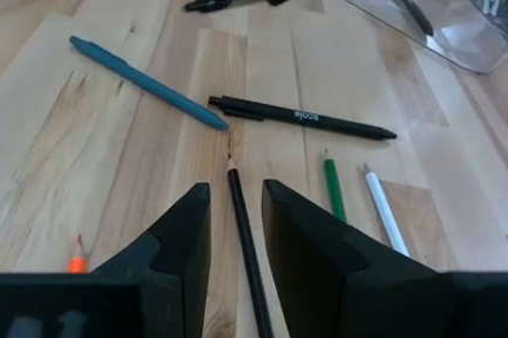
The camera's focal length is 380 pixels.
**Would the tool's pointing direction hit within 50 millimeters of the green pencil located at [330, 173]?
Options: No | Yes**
No

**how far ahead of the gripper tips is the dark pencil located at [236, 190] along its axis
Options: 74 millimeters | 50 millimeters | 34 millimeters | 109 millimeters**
109 millimeters

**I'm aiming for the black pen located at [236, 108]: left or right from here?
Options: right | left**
right

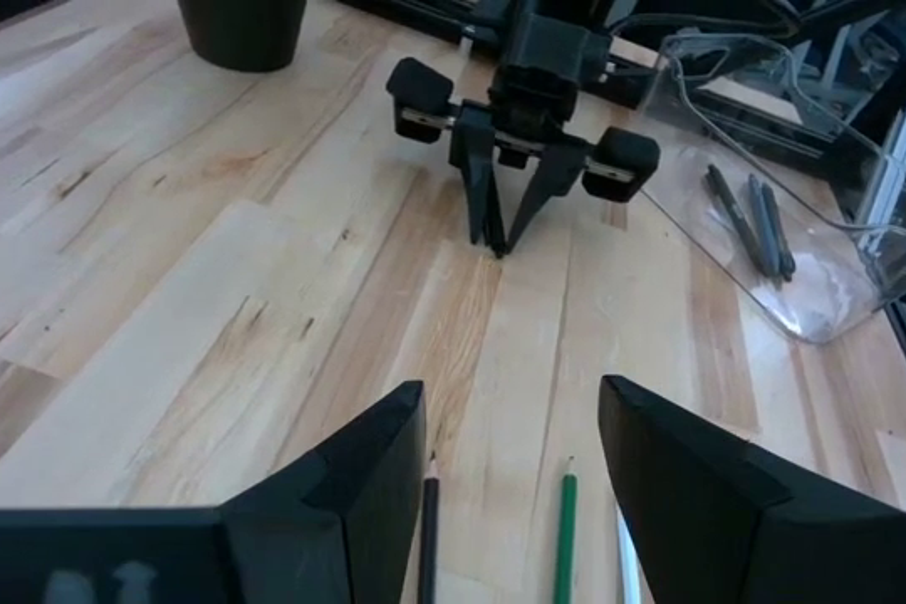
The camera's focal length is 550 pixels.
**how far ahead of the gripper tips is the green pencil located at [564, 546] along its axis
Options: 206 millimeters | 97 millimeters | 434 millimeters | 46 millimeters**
97 millimeters

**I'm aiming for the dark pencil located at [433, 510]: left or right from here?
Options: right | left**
left

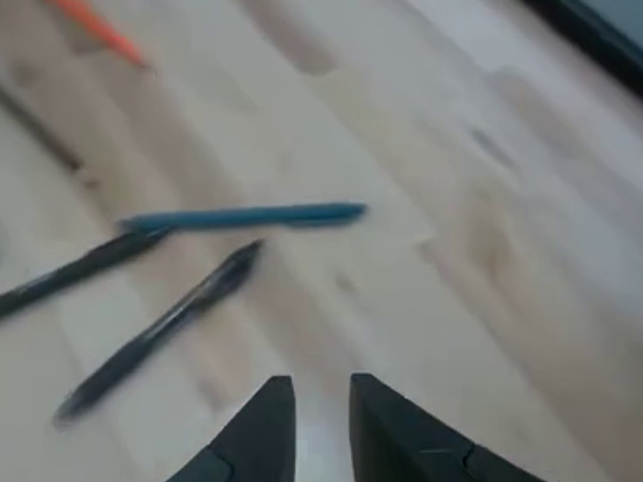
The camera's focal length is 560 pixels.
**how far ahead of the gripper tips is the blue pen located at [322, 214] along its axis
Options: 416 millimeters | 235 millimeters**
235 millimeters

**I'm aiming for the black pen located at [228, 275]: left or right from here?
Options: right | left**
left

